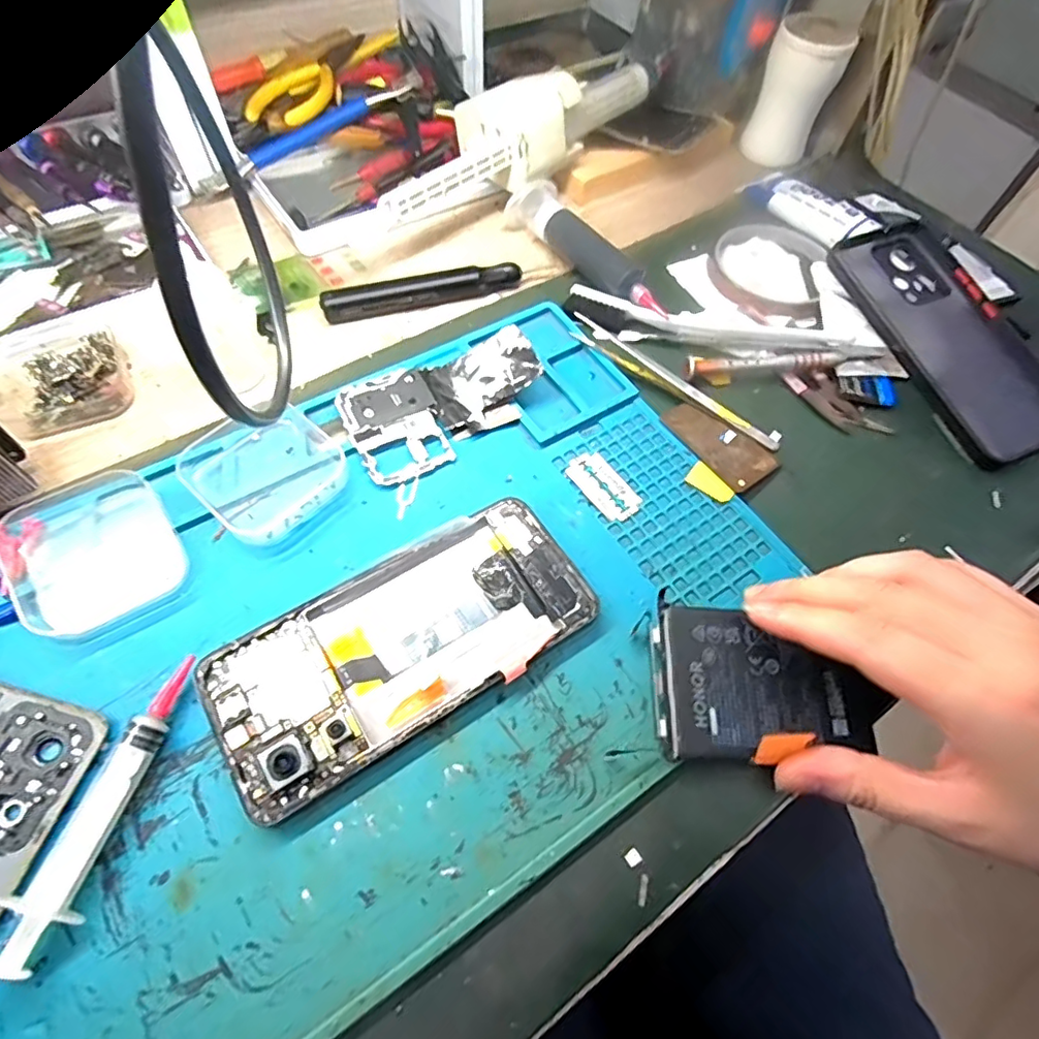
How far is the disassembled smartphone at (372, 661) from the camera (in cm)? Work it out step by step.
Opposite edges: (223, 753), (561, 546)
Actual size parallel to the image plane ≈ 17.0 cm
Size in the image = √((561 - 223)² + (753 - 546)²) = 396 px
Focal length ≈ 580 px
Depth = focal length × actual size / size in the image = 580 × 17.0 / 396 = 24.9 cm
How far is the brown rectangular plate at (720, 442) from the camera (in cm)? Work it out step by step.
Opposite edges: (677, 404), (762, 481)
Actual size parallel to the image plane ≈ 6.3 cm
Size in the image = √((762 - 677)² + (481 - 404)²) = 115 px
Depth = focal length × actual size / size in the image = 580 × 6.3 / 115 = 31.8 cm
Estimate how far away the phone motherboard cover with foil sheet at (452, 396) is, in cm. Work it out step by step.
Opposite edges: (348, 440), (543, 367)
Actual size parallel to the image plane ≈ 11.1 cm
Size in the image = √((543 - 348)² + (440 - 367)²) = 208 px
Depth = focal length × actual size / size in the image = 580 × 11.1 / 208 = 31.0 cm
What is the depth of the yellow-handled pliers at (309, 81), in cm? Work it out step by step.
Opposite edges: (255, 124), (352, 34)
Actual size parallel to the image plane ≈ 9.8 cm
Size in the image = √((352 - 255)² + (124 - 34)²) = 132 px
Depth = focal length × actual size / size in the image = 580 × 9.8 / 132 = 43.1 cm
